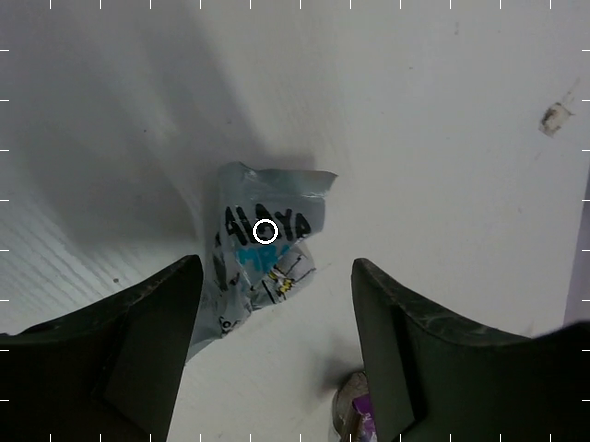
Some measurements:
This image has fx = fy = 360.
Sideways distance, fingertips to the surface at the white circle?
Left 0.4 cm
